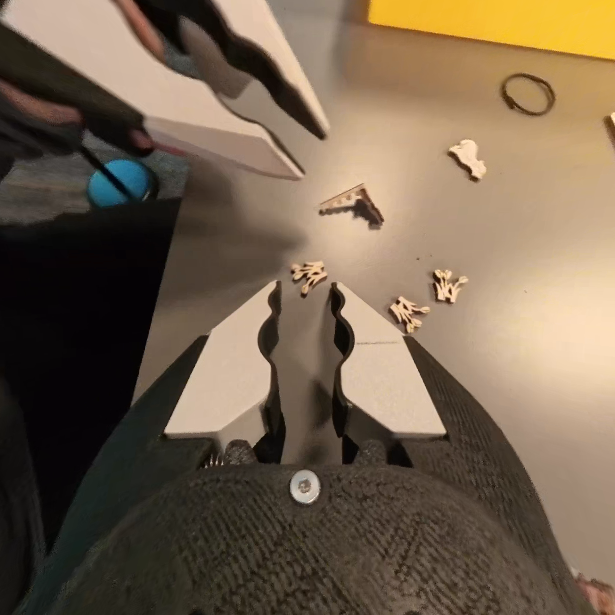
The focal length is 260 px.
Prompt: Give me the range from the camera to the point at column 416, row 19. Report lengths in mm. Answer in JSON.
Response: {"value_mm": 199}

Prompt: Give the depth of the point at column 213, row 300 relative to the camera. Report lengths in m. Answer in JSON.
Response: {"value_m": 0.154}

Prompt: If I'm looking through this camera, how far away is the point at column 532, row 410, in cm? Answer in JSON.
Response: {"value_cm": 14.1}

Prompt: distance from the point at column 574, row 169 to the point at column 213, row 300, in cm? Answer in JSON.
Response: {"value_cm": 25.9}

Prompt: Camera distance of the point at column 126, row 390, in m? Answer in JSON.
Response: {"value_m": 0.219}

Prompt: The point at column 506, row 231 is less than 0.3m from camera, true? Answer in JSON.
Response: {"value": true}

